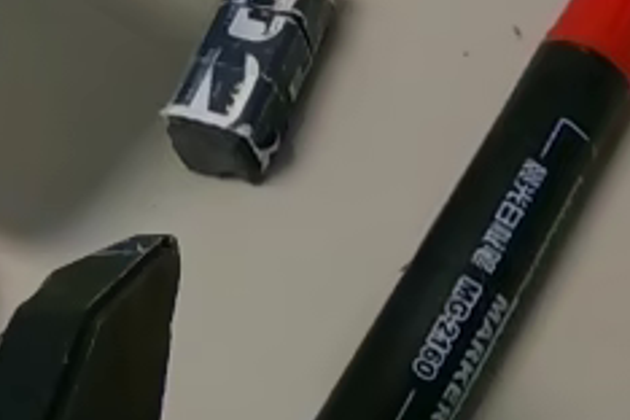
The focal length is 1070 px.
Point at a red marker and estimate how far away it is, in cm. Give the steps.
Pixel: (472, 251)
Opposite edges: (438, 221), (537, 281)
Apparent size = sqrt((537 - 438)^2 + (281 - 221)^2) = 116 px
Physical size: about 1.9 cm
Depth = focal length * physical size / apparent size = 1070 * 1.9 / 116 = 17.5 cm
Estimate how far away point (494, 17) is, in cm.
20.5
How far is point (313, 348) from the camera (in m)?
0.180
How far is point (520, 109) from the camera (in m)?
0.178
